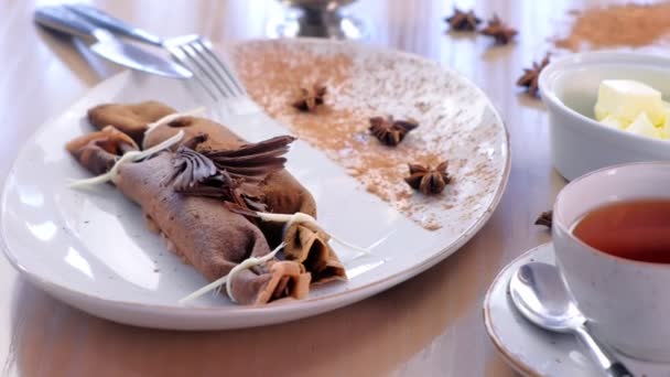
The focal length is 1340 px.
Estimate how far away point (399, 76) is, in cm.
81.7
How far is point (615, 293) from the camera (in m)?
0.534
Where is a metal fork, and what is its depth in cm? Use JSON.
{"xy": [179, 51], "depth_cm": 83.1}
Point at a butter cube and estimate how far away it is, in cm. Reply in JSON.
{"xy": [629, 101], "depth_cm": 67.3}
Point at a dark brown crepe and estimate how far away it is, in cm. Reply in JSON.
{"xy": [270, 191], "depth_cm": 65.2}
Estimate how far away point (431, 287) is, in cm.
62.1
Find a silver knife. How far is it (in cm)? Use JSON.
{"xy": [108, 43], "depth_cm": 84.3}
